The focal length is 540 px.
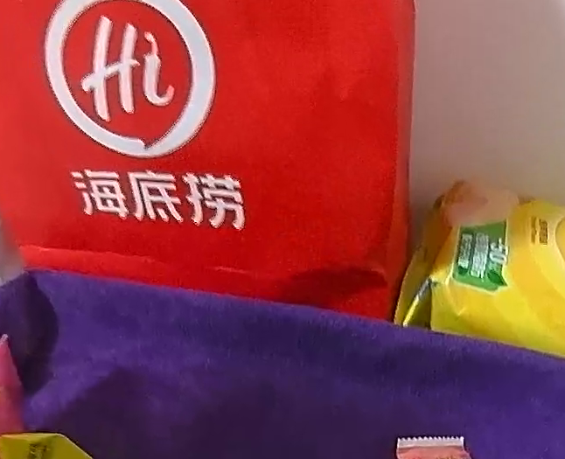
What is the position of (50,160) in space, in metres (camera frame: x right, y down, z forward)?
(-0.117, -0.040, 0.258)

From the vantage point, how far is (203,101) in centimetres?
21.4

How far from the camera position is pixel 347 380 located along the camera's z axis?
0.25 meters

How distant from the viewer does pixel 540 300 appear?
0.792ft

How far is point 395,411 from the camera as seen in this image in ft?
0.77

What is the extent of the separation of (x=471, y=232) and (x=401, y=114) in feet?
0.31

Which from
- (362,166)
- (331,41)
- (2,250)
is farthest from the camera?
(2,250)

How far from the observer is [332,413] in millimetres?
237

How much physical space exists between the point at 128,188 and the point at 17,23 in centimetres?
9.9

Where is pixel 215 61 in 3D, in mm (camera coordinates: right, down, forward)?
(-26, -66, 201)

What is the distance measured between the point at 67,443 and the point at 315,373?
123 millimetres

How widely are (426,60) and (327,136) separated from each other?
12.9 cm

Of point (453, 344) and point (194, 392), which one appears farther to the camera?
point (194, 392)

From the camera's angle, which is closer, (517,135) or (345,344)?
(345,344)

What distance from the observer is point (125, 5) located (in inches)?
7.74

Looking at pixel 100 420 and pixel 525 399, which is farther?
pixel 100 420

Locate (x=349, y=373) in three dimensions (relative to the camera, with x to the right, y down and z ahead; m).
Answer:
(0.032, 0.068, 0.248)

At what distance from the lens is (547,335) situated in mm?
233

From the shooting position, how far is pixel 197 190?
24.0 cm

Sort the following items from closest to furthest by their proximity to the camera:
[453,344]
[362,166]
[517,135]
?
1. [362,166]
2. [453,344]
3. [517,135]

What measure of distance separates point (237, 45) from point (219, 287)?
12.5 cm

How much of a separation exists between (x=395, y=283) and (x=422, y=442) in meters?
0.08

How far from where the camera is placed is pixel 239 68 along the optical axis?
201 millimetres
